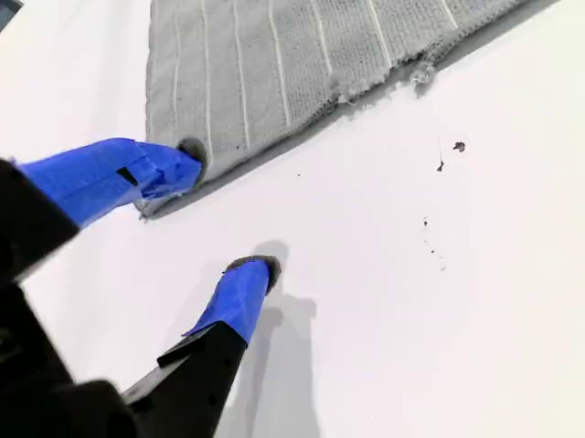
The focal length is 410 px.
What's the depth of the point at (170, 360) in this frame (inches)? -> 3.6
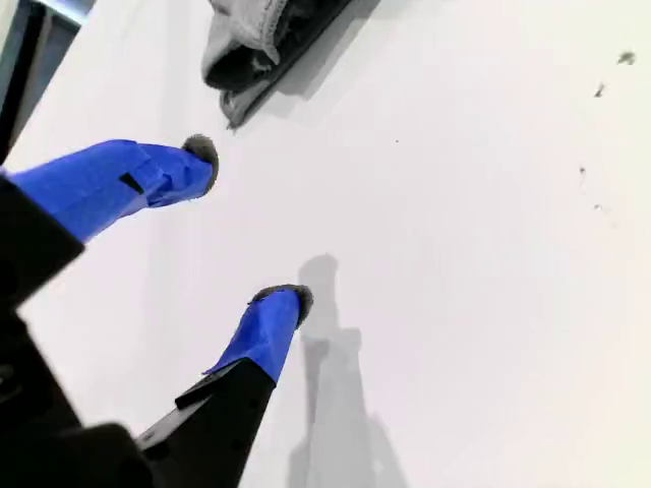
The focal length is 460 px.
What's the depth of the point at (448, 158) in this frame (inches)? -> 5.4
